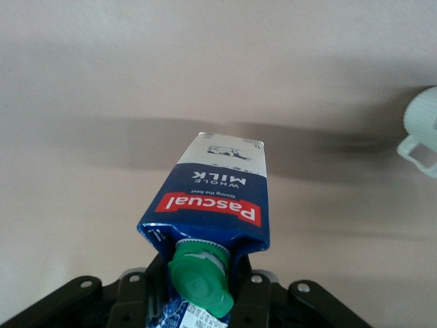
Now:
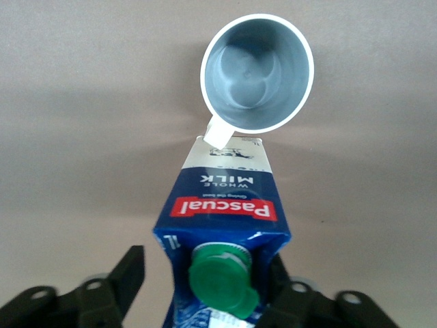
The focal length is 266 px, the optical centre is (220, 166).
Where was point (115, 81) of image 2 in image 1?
[330, 112]
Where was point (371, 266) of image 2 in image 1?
out of view
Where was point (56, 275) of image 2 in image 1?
hidden
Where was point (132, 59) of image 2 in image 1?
[348, 97]
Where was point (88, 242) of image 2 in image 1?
hidden
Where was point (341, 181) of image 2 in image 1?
out of view
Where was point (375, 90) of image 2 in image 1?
out of view
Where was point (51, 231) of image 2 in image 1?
hidden
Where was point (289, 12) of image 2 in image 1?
out of view
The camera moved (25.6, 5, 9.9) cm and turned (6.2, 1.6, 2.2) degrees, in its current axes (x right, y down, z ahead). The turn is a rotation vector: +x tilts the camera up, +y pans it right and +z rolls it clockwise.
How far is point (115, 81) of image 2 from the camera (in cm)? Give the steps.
Same point in image 1: (330, 112)
Lens distortion: small
With the camera's turn undone = (330, 112) rotated by (-6.2, -1.6, -2.2) degrees = (318, 138)
Parallax in x = 318 - 115 = 203 px
Pixels from centre = 318 - 220 = 98 px
Depth = (focal length · move right - pixels from centre · move ahead) / parallax = (266 · 25.6 - 98 · 9.9) / 203 = (6809.6 - 970.2) / 203 = 5839.4 / 203 = 28.8 cm
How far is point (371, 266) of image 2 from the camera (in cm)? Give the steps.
Same point in image 1: out of view, so can't triangulate
Depth by eye ≈ 36.2 cm
